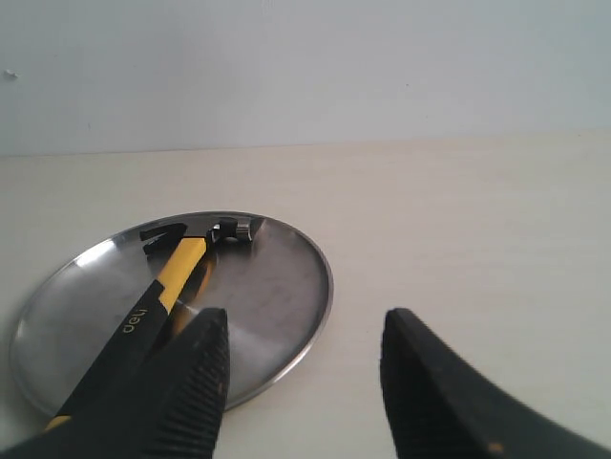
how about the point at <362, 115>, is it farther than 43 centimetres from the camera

yes

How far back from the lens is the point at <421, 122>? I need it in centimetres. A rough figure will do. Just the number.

67

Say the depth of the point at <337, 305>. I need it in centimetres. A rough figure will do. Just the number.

39

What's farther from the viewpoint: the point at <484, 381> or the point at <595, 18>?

point at <595, 18>

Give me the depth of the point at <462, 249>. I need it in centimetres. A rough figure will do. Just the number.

45

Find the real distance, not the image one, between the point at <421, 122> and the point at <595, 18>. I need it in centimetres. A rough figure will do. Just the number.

24

